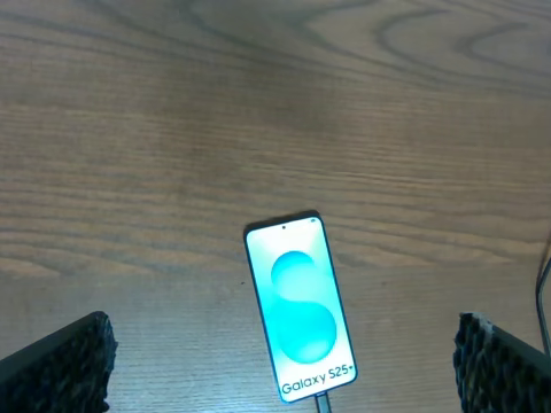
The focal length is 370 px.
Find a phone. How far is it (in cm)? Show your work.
Position in the image: (287, 248)
Opposite edges: (261, 315), (339, 297)
Apparent size = √((339 - 261)² + (315 - 297)²) = 80 px
Real size ≈ 7.3 cm
Distance from the camera = focal length × real size / apparent size = 370 × 7.3 / 80 = 33.8 cm
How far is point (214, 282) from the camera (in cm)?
32.9
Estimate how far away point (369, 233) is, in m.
0.369
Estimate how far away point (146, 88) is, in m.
0.334
